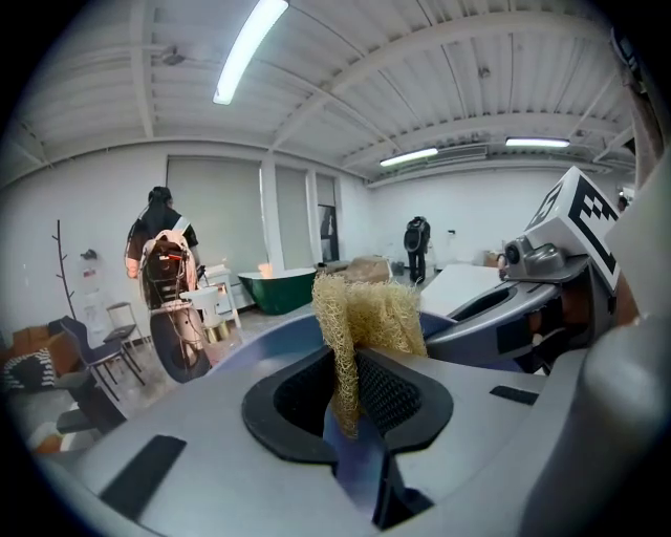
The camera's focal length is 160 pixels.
The range from the camera to the scrubber located at (366, 312) is 0.09m.
In camera coordinates, the point at (263, 271) has a depth of 2.70m.
Straight-line distance, the scrubber located at (366, 312) to the point at (224, 349): 0.21m.
In this image, the depth of the point at (382, 209) is roughly 4.64m.
The camera sees the point at (242, 281) at a depth of 1.97m.
The point at (287, 134) appears at a camera distance of 1.97m.
